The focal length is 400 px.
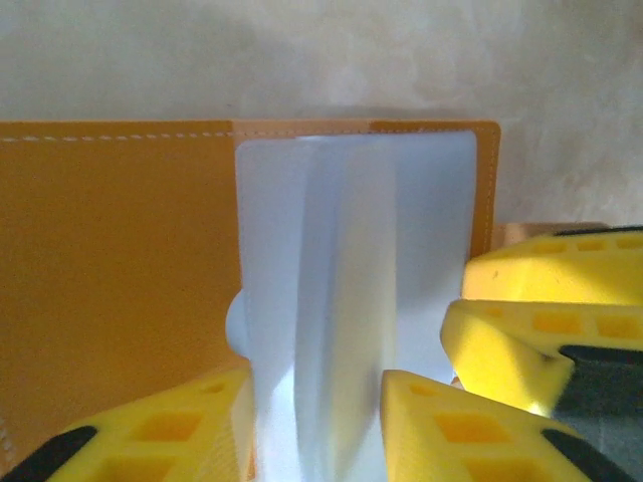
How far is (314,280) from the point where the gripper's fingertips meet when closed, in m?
0.028

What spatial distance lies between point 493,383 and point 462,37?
0.112 metres

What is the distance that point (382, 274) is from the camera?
0.400 ft

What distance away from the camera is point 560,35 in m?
0.163

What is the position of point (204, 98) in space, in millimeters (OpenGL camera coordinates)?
(-27, 35, -95)

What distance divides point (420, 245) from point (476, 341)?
1.48 inches

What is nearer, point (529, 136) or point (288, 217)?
point (288, 217)

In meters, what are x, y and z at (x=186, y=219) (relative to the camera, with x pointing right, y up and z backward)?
(-0.031, 0.006, -0.095)

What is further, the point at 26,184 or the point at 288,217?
the point at 288,217

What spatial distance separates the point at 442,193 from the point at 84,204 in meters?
0.103

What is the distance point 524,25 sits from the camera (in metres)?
0.151

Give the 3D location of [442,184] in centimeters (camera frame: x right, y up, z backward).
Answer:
(4.2, 2.0, -13.0)

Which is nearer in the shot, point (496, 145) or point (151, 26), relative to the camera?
point (151, 26)

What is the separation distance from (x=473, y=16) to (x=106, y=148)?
0.126 meters

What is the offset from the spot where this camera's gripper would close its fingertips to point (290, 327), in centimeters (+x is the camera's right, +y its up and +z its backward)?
(-0.7, 1.2, -1.1)

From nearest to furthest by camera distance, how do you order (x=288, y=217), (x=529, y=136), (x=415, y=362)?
(x=288, y=217) → (x=415, y=362) → (x=529, y=136)

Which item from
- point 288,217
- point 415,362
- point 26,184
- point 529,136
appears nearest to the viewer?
point 26,184

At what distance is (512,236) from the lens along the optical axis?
16.4cm

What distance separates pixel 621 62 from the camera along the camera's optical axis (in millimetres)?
193

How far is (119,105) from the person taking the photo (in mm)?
86

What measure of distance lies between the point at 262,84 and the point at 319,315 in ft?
0.208

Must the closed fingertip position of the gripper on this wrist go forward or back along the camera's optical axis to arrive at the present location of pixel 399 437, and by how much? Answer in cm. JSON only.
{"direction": "back", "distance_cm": 1.7}

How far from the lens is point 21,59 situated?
76 mm

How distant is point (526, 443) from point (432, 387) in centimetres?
2.2

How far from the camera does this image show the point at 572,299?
126mm

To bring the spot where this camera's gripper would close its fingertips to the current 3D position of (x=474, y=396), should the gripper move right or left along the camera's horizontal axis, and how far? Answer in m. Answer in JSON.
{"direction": "right", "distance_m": 0.030}

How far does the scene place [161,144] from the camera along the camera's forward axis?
0.294 ft
